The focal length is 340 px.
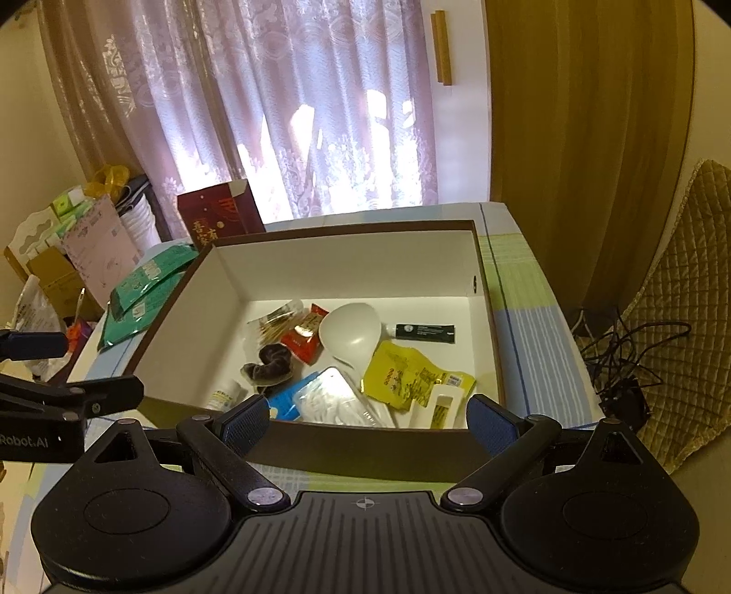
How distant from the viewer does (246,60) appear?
102.5cm

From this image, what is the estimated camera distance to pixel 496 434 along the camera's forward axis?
105 millimetres

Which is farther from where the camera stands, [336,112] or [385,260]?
[336,112]

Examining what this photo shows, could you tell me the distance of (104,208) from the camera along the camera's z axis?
1038mm

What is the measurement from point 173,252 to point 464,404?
577 mm

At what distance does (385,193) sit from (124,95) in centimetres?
139.2

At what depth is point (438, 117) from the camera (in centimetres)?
108.6

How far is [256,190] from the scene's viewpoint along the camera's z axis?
1.441m

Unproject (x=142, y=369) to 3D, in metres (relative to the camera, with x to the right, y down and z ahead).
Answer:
(-0.233, 0.056, 0.296)

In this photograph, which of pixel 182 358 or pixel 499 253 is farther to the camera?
pixel 499 253

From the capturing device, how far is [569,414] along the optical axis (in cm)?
30.3

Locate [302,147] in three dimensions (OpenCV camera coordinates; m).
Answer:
(-0.279, -0.733, 1.342)

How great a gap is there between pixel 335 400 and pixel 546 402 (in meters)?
0.221

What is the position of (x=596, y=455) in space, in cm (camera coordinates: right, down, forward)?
(5.3, 3.2, 6.1)

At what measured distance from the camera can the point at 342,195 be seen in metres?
1.525

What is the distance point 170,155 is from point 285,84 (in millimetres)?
641

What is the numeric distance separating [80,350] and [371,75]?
1.445m

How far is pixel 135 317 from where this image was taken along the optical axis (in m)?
0.484

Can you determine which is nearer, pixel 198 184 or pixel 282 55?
pixel 282 55

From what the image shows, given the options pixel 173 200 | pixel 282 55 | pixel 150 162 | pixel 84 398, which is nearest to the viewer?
pixel 84 398

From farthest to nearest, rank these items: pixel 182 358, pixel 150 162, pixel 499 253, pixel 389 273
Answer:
pixel 150 162
pixel 499 253
pixel 389 273
pixel 182 358

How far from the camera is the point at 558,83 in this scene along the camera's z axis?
0.420m

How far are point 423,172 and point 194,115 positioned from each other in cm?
104.6
